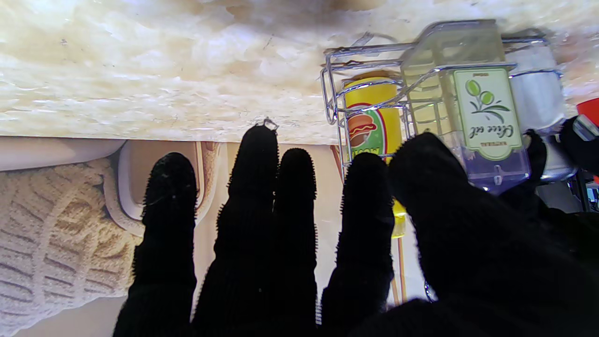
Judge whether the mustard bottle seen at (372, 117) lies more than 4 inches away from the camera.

yes

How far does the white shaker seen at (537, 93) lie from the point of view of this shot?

roughly 6.8 inches

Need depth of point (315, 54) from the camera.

roughly 7.2 inches

